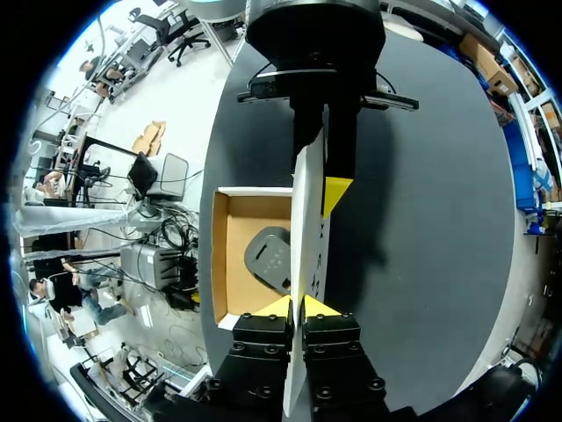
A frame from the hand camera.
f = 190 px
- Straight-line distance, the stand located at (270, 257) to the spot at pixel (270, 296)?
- 2.7 in
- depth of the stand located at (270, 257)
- 9.7 in
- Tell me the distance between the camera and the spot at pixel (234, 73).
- 10.8 in
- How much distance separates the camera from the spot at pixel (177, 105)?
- 45.4 in
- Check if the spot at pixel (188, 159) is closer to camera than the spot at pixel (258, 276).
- No
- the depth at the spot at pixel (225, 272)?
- 10.6 in
